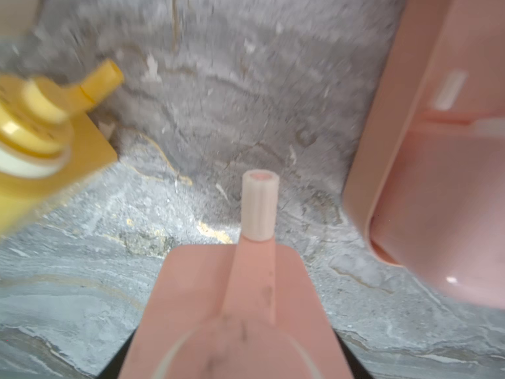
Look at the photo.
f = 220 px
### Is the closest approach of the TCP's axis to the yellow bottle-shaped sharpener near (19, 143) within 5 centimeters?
no

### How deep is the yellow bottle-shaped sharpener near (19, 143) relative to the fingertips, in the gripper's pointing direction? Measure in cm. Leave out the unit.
0.8

